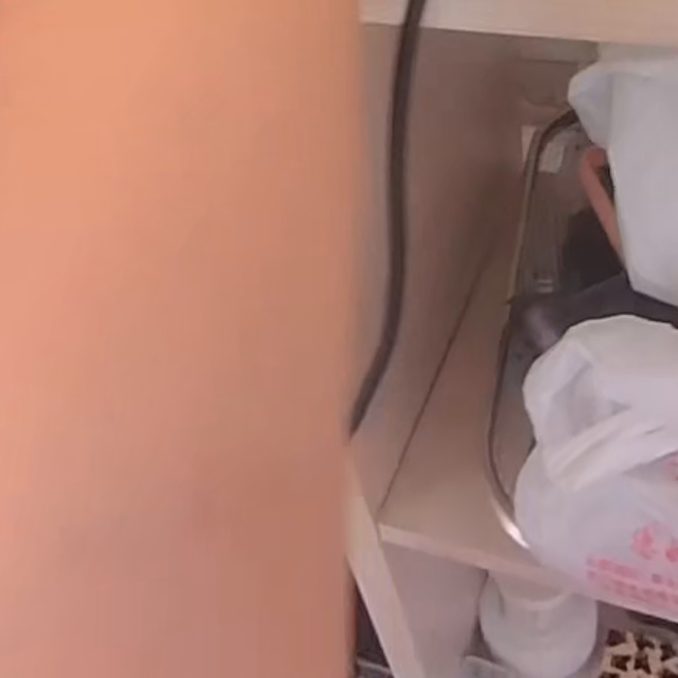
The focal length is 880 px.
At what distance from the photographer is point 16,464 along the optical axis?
12.7 centimetres

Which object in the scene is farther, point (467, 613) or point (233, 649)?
point (467, 613)

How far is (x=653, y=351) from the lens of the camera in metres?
0.308

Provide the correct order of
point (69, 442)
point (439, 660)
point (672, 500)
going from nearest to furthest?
1. point (69, 442)
2. point (672, 500)
3. point (439, 660)

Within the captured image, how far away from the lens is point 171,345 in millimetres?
141

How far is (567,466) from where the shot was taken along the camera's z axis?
32.4cm

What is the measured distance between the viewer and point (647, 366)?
309 millimetres

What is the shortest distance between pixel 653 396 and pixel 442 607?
17.14 inches

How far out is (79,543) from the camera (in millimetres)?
132

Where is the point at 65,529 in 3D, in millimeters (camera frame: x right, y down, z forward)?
(-36, 25, 131)

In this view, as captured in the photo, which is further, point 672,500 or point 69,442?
point 672,500

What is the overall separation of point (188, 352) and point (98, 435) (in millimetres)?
18

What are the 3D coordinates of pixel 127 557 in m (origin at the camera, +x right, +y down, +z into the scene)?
(-0.029, 0.030, 0.137)

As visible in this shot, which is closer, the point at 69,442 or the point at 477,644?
the point at 69,442

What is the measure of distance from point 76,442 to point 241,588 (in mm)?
38

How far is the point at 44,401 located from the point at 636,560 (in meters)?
0.263

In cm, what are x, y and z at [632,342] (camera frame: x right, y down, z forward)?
(10.6, 0.1, 31.3)

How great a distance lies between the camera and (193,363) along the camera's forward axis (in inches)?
5.62

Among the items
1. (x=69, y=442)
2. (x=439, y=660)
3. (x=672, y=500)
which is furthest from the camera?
(x=439, y=660)

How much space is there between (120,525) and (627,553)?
24.8cm

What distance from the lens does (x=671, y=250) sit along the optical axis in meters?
0.331

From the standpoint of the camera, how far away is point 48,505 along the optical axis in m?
0.130

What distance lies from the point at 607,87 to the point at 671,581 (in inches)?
7.65
